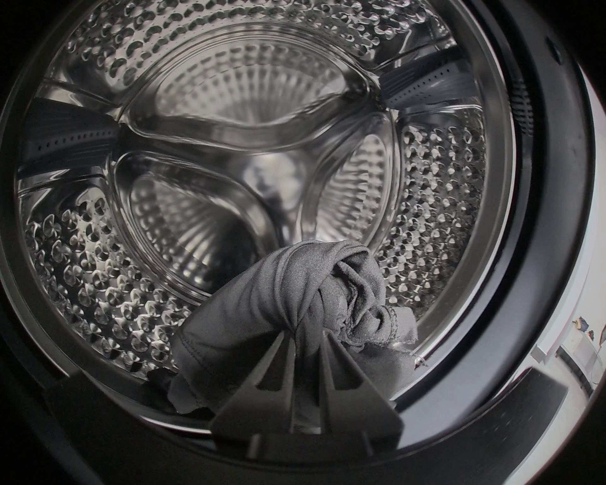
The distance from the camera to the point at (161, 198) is 8in.
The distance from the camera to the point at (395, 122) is 10in.
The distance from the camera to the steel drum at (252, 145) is 8in.
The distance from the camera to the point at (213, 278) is 10in.
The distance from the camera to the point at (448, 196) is 9in.
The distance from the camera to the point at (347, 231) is 11in.
